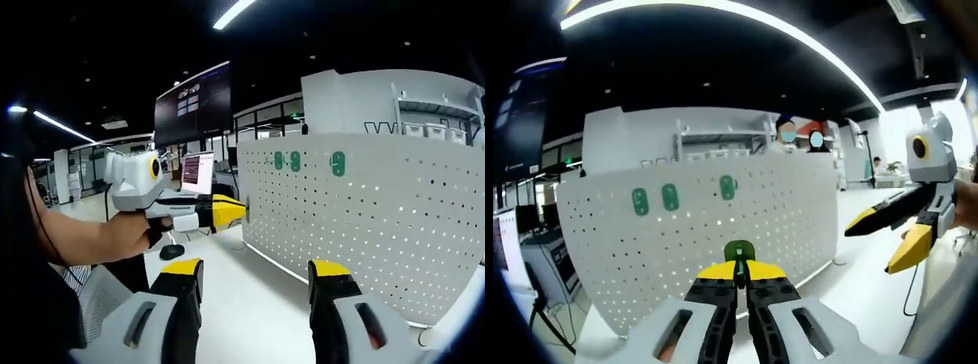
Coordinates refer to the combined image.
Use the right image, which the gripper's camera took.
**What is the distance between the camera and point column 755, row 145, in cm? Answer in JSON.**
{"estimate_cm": 315}

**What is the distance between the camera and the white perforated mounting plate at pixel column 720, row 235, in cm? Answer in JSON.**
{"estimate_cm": 29}

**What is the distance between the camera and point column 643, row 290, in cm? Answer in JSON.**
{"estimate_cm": 22}

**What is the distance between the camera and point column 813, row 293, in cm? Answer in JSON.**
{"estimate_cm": 33}

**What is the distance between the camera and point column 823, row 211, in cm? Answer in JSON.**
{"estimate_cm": 42}

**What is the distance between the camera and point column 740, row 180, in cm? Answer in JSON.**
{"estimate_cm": 31}

